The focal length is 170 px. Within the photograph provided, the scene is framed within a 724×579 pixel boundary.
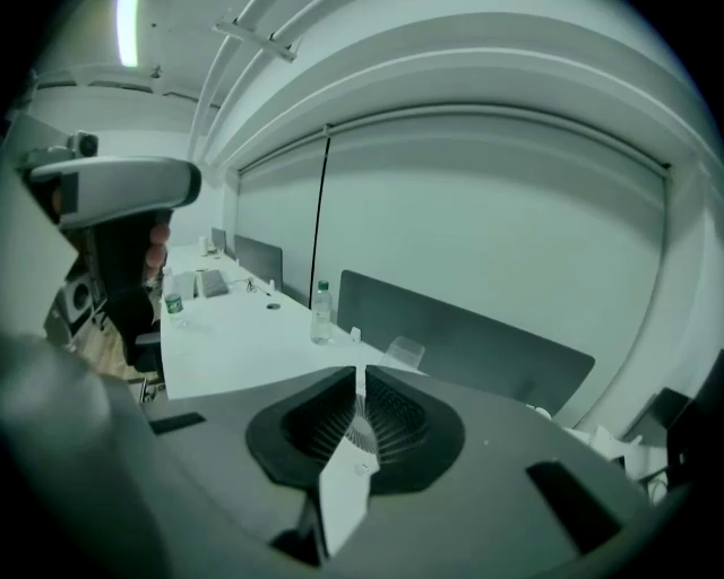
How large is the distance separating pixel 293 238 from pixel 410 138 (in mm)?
985

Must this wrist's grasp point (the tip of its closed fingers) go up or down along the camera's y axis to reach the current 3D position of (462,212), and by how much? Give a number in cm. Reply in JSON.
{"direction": "up", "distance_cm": 32.9}

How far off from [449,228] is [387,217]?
0.933 feet

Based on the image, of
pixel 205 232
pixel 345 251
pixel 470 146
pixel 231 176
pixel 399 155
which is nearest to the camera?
pixel 470 146

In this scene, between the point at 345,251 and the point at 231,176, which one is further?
the point at 231,176

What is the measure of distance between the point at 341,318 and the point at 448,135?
0.870m

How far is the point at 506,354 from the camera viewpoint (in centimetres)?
33.3

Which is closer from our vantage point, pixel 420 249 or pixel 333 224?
pixel 420 249

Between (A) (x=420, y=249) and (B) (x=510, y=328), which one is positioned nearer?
(B) (x=510, y=328)

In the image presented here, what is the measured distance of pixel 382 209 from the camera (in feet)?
2.490

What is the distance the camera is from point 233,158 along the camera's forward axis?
55.72 inches

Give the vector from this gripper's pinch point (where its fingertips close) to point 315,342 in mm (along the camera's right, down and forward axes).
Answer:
(-150, 146, 454)

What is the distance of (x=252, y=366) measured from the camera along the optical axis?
0.412 m

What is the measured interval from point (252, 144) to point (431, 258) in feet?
5.610

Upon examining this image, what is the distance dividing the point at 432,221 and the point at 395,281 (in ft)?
1.019

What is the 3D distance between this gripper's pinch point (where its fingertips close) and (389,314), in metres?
0.422

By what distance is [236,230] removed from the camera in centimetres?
197.0

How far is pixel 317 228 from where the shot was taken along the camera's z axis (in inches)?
41.32

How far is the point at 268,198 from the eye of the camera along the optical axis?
1.358m

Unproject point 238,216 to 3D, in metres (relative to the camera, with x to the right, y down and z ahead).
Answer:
(-1.633, -0.906, 1.900)

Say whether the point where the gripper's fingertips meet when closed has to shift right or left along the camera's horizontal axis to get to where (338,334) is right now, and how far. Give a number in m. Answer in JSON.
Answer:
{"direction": "left", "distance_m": 0.077}

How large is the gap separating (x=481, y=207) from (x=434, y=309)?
436mm

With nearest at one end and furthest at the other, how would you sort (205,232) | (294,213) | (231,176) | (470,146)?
(470,146) → (294,213) → (231,176) → (205,232)

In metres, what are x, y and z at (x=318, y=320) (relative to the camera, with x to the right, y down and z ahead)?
(-0.136, 0.117, 0.533)

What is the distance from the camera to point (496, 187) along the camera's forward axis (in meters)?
0.470

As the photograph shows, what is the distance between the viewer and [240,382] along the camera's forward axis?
1.155 ft

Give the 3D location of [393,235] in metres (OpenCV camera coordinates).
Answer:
(0.148, -0.222, 0.752)
